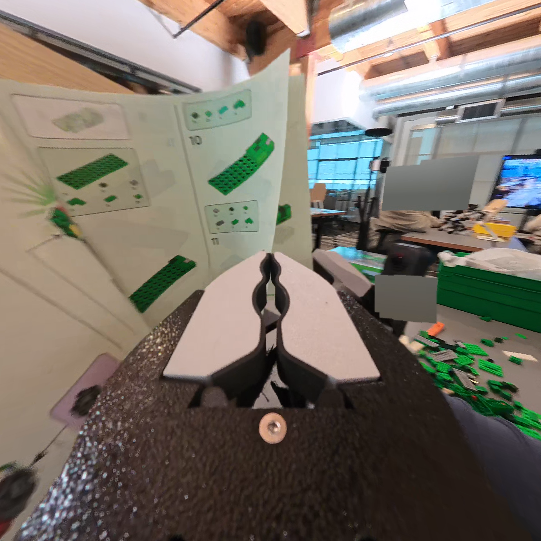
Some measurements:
[request] Quick one: depth of the point at (382, 370) in cm?
[reply] approximately 6.6 centimeters
[request] The point at (375, 98) and the point at (479, 24): which is further from the camera?
[reply] the point at (375, 98)
[request] Would you say the pale green instruction booklet at pixel (140, 234) or the green box at pixel (483, 295) is farther from the camera?
[reply] the green box
[request] Has the point at (134, 179) got more than 10 centimeters of space between it and the camera?
[reply] yes
